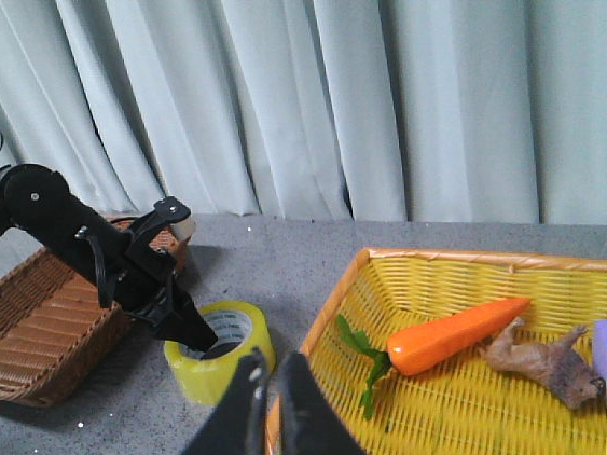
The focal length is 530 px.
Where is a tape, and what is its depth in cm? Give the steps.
Pixel: (238, 323)
Opposite edges: (175, 376), (265, 323)
Size in the image = sqrt((265 - 175)**2 + (376 - 323)**2) = 104 px
Real size ~ 10.5 cm
Depth = focal length * real size / size in the image = 530 * 10.5 / 104 = 53.5 cm
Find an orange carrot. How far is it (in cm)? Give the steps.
Pixel: (418, 347)
Opposite edges: (389, 358), (517, 315)
Size in the image = sqrt((517 - 389)**2 + (358 - 315)**2) = 135 px
Real size ~ 12.4 cm
Depth = focal length * real size / size in the image = 530 * 12.4 / 135 = 48.7 cm
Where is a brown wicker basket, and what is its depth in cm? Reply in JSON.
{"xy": [23, 344], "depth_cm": 68.2}
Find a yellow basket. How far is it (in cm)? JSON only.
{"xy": [471, 437], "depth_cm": 42.6}
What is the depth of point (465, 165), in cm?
65.2
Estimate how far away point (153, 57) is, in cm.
75.0
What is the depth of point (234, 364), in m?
0.514
